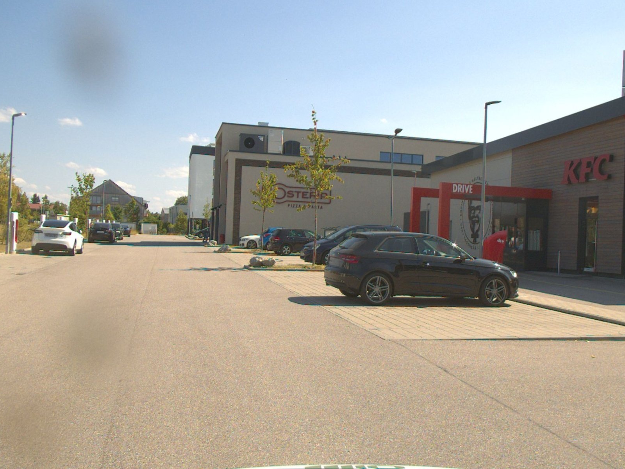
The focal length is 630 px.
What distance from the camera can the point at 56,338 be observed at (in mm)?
8575

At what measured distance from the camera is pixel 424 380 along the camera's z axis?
6.29 m

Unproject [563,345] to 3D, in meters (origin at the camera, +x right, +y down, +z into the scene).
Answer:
(3.46, 1.45, 8.65)

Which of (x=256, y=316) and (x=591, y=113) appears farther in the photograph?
(x=591, y=113)

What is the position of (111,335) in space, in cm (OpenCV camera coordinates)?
(-278, 134, 879)

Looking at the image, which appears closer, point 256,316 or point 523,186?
point 256,316

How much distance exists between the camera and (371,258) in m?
12.4

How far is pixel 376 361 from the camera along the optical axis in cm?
715

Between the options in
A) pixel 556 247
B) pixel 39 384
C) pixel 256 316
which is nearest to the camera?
pixel 39 384

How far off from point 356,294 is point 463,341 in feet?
17.8

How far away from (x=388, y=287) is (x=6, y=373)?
24.5ft

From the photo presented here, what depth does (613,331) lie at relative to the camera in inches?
381

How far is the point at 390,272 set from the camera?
1246cm

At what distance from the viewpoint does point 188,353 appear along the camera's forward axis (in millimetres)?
7596

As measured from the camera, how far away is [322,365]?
6936 millimetres

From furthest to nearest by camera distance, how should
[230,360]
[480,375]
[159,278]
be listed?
[159,278] > [230,360] > [480,375]

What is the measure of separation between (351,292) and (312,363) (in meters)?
5.46

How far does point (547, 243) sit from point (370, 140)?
28.8 metres

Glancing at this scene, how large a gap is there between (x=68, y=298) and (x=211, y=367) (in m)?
7.82

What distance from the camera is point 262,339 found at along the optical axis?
8.53 m

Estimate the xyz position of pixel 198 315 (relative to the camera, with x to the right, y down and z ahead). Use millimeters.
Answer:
(-1928, 1311, 10706)

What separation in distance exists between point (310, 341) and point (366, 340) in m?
0.75

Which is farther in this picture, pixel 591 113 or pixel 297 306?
pixel 591 113
